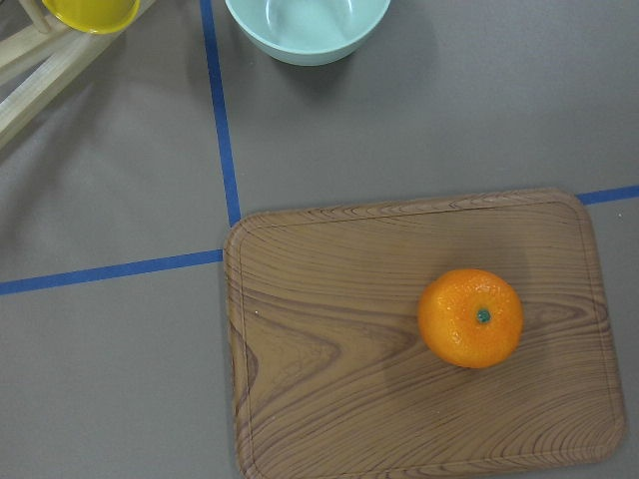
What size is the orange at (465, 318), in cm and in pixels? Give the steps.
Actual span ≈ 7.1 cm
Opposite edges: (418, 318), (523, 318)
Apparent span = 523 - 418 = 105 px
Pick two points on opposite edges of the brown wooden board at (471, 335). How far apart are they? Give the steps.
Actual span ≈ 29.8 cm
Opposite edges: (232, 356), (609, 323)
Apparent span = sqrt((609 - 232)^2 + (356 - 323)^2) = 378 px
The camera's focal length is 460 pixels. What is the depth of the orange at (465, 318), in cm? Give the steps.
Distance = focal length * actual span / apparent span = 460 * 7.1 / 105 = 31.1 cm
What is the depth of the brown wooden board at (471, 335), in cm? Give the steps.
Distance = focal length * actual span / apparent span = 460 * 29.8 / 378 = 36.3 cm
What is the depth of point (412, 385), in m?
0.350
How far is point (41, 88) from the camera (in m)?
0.373
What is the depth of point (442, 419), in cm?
34.7
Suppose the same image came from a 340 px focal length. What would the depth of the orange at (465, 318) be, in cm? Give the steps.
Distance = focal length * actual span / apparent span = 340 * 7.1 / 105 = 23.0 cm
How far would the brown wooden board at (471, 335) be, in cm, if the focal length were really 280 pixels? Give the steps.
Distance = focal length * actual span / apparent span = 280 * 29.8 / 378 = 22.1 cm
